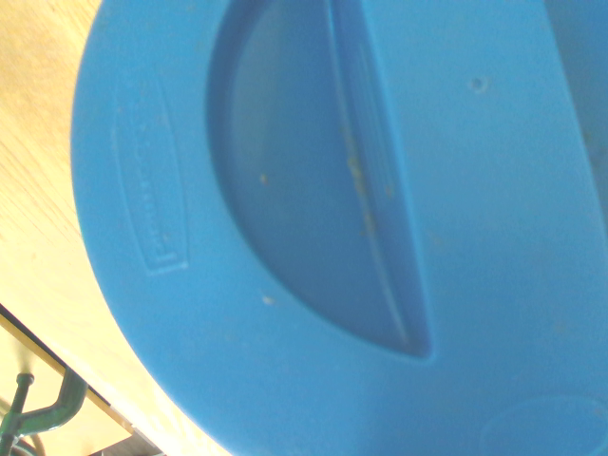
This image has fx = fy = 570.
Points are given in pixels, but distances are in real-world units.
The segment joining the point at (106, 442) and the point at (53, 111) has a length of 62 centimeters.
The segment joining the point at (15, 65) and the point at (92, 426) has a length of 60 centimeters.
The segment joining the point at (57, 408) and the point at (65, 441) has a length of 21 centimeters.
